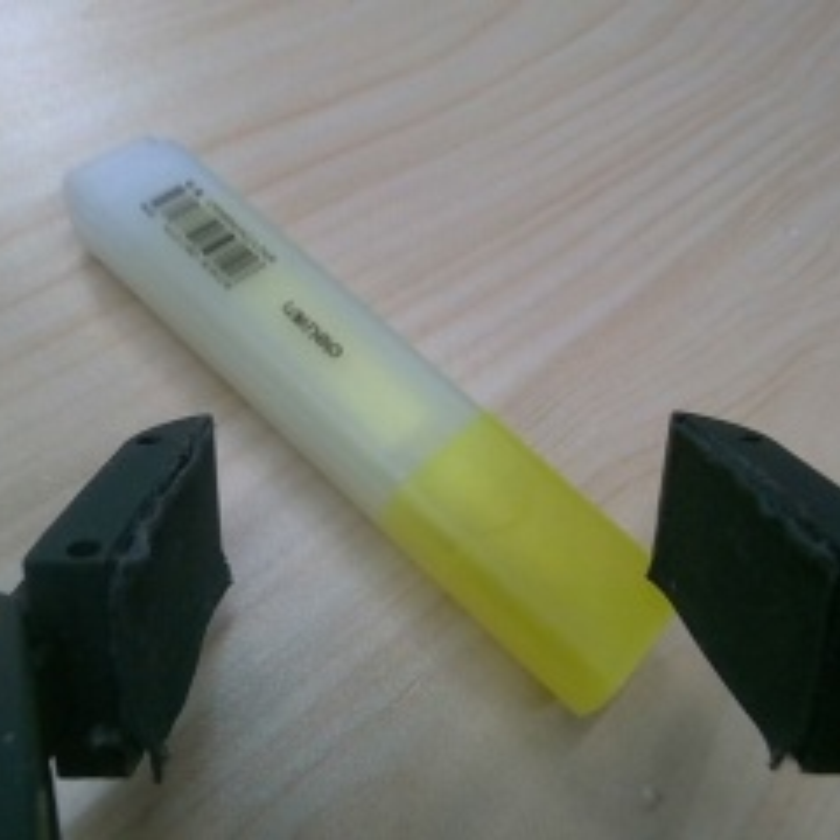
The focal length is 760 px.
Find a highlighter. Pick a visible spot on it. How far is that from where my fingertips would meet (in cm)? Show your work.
Where the fingertips would meet: at (432, 470), depth ≈ 11.4 cm
Highlighter: at (362, 411), depth ≈ 11.4 cm
Forward = object depth - fingertip depth = 11.4 - 11.4 = 0.0 cm
Right of the fingertips ≈ -1.0 cm
Down from the fingertips ≈ -0.9 cm
Straight-line distance = sqrt(forward^2 + right^2 + down^2) = sqrt(0.0^2 + (-1.0)^2 + (-0.9)^2) = 1.3 cm
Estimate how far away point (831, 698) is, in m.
0.067
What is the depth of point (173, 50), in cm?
16.9
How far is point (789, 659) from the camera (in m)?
0.071
